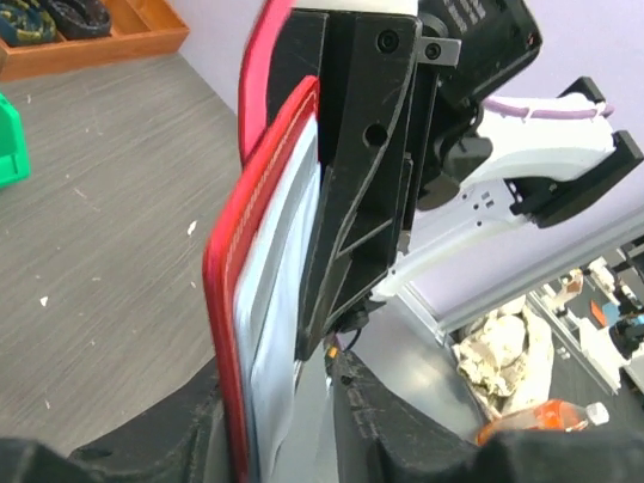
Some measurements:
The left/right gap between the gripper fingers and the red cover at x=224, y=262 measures 1 cm to the left.
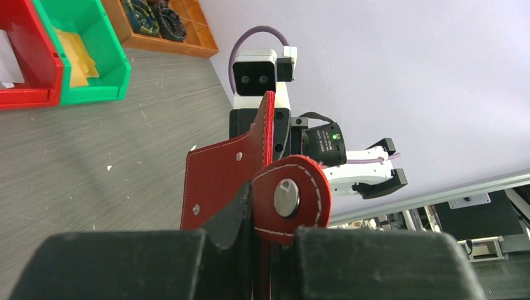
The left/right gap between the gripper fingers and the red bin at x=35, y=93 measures 32 cm to the left.
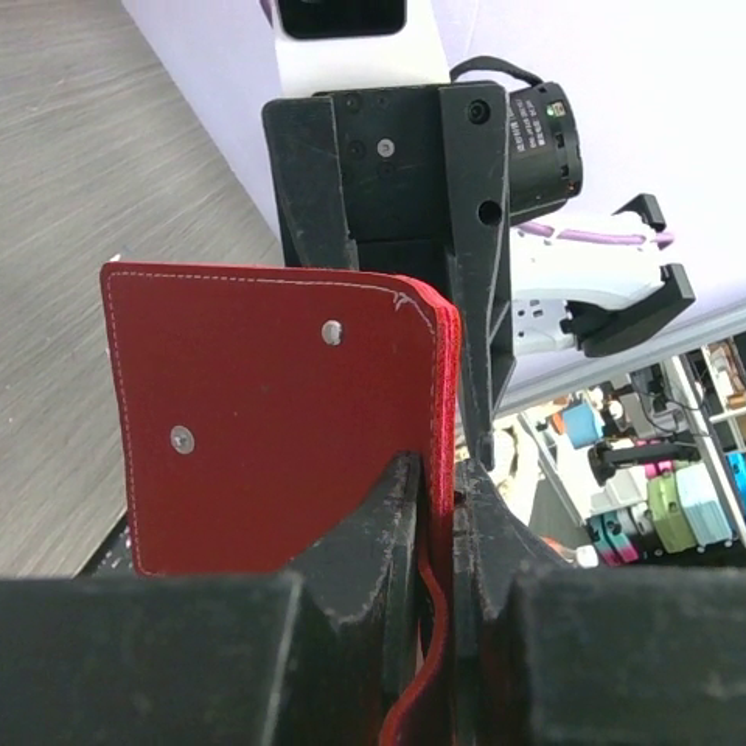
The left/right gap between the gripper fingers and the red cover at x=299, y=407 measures 3 cm to the left.
